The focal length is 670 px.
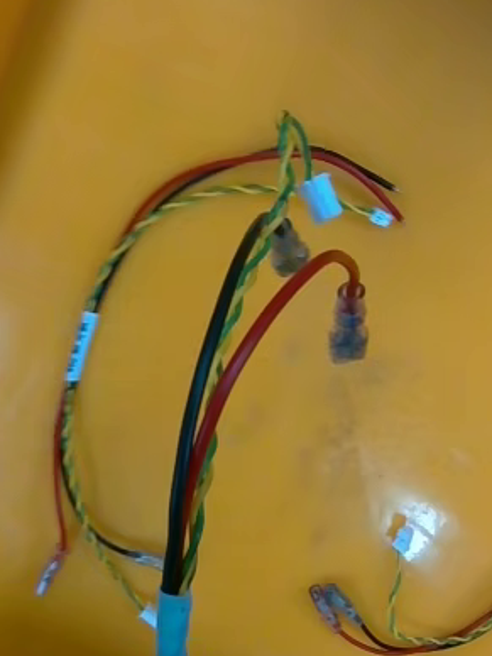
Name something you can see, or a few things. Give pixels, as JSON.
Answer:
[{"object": "cable", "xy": [174, 634]}]

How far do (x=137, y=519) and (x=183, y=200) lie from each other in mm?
111

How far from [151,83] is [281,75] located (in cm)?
3.5

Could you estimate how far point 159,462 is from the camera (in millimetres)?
221

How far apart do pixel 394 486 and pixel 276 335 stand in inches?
2.85

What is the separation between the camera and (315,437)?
0.23 meters

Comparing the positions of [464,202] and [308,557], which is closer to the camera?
[464,202]

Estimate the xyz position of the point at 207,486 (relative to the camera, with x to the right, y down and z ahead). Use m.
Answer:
(-0.013, 0.054, 0.225)

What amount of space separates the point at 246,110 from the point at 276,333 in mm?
66

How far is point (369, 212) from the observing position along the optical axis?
0.660ft

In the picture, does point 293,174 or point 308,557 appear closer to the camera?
point 293,174

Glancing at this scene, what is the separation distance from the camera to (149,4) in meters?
0.17

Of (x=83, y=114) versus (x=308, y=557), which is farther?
(x=308, y=557)

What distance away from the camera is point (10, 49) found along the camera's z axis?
17.0cm

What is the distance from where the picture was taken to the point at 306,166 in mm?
193

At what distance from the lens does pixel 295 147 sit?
19.1 cm

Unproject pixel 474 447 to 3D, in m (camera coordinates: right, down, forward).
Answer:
(0.078, 0.041, 0.235)

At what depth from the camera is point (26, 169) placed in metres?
0.18
